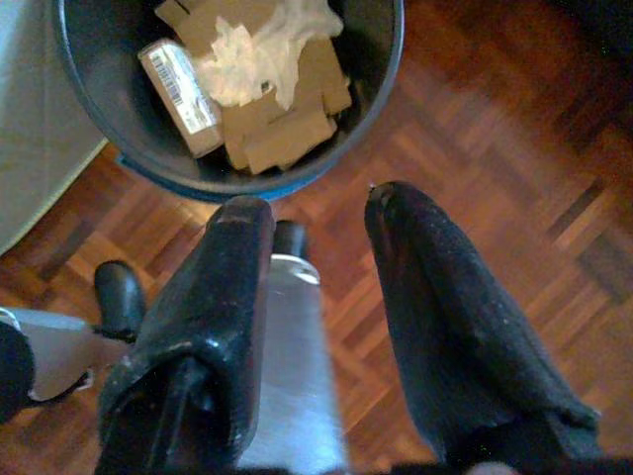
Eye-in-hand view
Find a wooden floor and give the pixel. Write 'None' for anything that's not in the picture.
(495, 148)
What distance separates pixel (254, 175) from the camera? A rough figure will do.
45cm
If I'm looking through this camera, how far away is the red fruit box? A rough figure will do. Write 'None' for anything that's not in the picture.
None
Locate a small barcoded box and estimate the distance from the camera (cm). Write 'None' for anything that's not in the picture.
(180, 88), 46cm
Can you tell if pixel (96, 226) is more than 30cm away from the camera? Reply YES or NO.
YES
